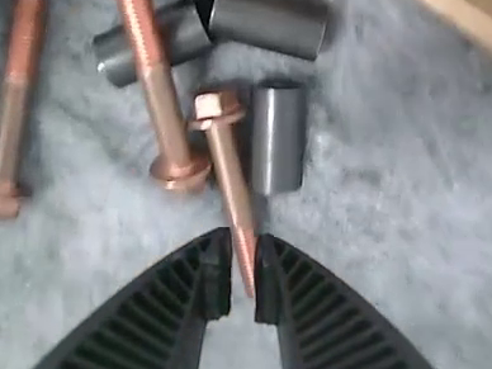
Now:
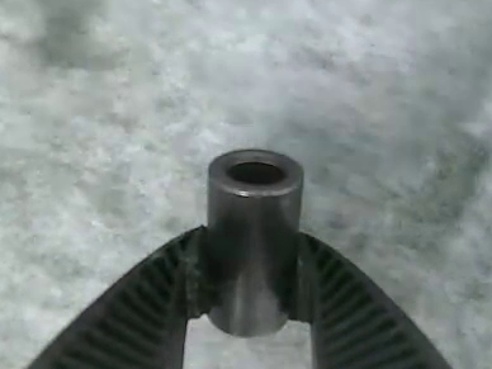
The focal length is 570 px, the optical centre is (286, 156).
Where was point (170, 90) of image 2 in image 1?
[411, 224]
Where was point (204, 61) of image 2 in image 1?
[439, 214]
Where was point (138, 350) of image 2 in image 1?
on the gripper
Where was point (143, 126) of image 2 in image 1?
[386, 240]
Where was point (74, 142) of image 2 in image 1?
[341, 236]
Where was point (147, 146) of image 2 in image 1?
[384, 252]
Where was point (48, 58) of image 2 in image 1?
[346, 184]
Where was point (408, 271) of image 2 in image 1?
out of view
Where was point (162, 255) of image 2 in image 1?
on the gripper
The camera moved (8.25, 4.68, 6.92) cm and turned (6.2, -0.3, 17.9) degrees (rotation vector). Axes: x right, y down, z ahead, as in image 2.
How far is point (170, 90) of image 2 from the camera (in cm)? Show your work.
Match in image 1: (411, 224)
Lens distortion: small
With the camera's turn undone = (411, 224) rotated by (-6.2, 0.3, -17.9) degrees = (441, 243)
Disparity in x = 441 - 170 = 271 px
Pixels from centre = 441 - 286 = 155 px
Depth = (focal length · move right - pixels from centre · move ahead) / disparity = (570 · 8.25 - 155 · 6.92) / 271 = (4702.5 - 1072.6) / 271 = 3629.9 / 271 = 13.4 cm
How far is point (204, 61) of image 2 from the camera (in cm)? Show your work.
Match in image 1: (439, 214)
Lens distortion: small
With the camera's turn undone = (439, 214) rotated by (-6.2, 0.3, -17.9) degrees = (464, 225)
Disparity in x = 464 - 204 = 260 px
Pixels from centre = 464 - 286 = 178 px
Depth = (focal length · move right - pixels from centre · move ahead) / disparity = (570 · 8.25 - 178 · 6.92) / 260 = (4702.5 - 1231.76) / 260 = 3470.74 / 260 = 13.3 cm
